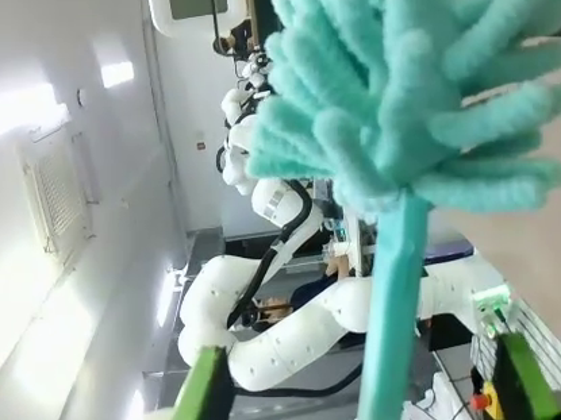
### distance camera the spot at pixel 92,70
Maybe 3.77 m.

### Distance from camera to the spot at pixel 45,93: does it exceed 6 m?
No.

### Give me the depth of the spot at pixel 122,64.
The camera is 4.51 m from the spot at pixel 122,64.

